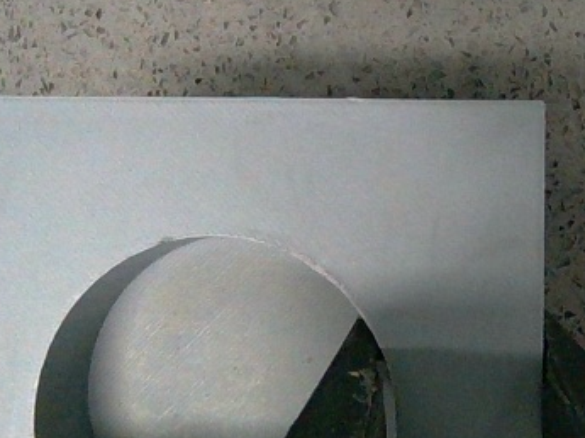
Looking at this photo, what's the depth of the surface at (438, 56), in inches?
6.5in
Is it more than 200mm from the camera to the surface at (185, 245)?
no
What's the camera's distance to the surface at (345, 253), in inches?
3.6in
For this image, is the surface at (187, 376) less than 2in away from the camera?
no
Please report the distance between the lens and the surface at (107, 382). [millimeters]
109mm
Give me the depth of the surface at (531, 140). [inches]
3.4in
